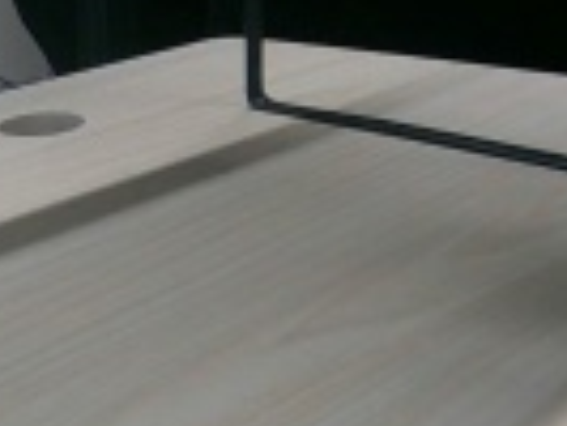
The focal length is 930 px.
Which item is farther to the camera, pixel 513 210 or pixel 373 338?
pixel 513 210

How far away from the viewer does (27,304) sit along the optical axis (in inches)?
11.19

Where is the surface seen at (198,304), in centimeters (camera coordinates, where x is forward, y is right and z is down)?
(29.1, -2.7, 2.9)

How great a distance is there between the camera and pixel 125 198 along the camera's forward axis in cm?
38.1

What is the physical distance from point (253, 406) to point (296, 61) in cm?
39.4

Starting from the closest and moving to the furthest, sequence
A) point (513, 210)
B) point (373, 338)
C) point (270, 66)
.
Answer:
point (373, 338), point (513, 210), point (270, 66)

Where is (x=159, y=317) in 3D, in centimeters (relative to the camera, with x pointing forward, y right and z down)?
(28.3, -3.8, 3.2)

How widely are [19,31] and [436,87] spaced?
1630 mm

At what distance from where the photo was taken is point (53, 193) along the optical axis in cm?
38.5

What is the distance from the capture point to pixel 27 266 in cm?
31.3

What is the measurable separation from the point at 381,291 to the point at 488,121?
7.82 inches

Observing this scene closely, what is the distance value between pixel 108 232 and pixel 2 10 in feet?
5.769

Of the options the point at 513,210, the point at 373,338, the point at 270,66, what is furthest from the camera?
the point at 270,66

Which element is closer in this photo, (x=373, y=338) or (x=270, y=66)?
(x=373, y=338)

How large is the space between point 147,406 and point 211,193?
0.553ft

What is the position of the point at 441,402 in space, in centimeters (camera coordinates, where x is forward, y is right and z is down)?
(24.5, 3.9, 4.9)

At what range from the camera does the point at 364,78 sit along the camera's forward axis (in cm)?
56.4

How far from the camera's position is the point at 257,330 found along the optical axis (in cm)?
27.8

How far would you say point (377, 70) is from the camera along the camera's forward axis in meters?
0.587

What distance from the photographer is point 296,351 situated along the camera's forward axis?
0.875 feet

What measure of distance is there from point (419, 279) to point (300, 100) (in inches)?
8.79

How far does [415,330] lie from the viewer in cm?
28.4
